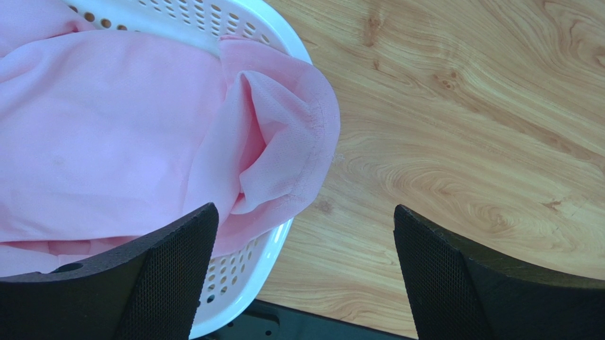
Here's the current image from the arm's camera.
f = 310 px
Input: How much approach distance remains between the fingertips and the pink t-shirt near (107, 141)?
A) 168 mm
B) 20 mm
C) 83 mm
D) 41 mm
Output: C
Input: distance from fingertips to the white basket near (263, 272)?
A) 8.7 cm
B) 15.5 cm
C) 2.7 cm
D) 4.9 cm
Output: A
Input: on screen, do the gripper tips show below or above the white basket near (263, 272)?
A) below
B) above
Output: B
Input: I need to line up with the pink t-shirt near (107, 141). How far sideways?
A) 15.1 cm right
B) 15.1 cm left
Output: B
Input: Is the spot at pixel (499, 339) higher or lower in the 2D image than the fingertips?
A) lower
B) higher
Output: A
